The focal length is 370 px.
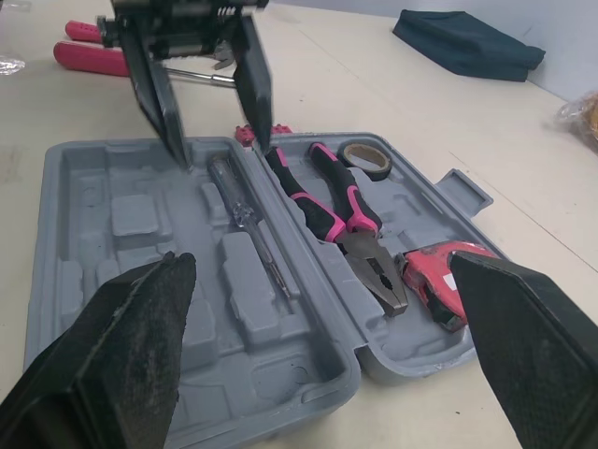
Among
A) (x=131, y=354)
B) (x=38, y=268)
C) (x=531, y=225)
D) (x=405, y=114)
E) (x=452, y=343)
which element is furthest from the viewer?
(x=405, y=114)

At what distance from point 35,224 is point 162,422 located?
0.183 metres

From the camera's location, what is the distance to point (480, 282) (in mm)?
86

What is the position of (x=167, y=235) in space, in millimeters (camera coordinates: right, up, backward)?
(-72, -6, -199)

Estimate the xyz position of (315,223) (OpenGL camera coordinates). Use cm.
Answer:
(0.9, 0.1, -22.3)

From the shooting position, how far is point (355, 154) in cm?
31.1

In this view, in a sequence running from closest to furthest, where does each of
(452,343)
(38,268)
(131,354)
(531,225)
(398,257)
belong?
(131,354)
(38,268)
(452,343)
(398,257)
(531,225)

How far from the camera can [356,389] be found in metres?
0.149

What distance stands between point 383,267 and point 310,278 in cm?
4.5

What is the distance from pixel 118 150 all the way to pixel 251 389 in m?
0.176

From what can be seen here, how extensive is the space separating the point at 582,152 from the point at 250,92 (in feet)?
1.554

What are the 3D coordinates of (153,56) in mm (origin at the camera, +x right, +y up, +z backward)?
(-80, 91, -198)

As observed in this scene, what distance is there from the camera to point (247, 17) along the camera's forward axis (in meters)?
0.207

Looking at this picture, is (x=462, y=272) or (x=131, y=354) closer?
(x=131, y=354)

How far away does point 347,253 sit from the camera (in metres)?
0.211

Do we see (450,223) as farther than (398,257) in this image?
Yes

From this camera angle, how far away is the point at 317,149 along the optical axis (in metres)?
0.289

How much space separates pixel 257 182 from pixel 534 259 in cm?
21.5

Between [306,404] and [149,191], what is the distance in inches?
6.30

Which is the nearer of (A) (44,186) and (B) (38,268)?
(B) (38,268)

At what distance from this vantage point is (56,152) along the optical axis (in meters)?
0.219

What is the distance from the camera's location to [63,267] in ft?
0.551

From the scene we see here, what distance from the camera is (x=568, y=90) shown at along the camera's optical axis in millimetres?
660
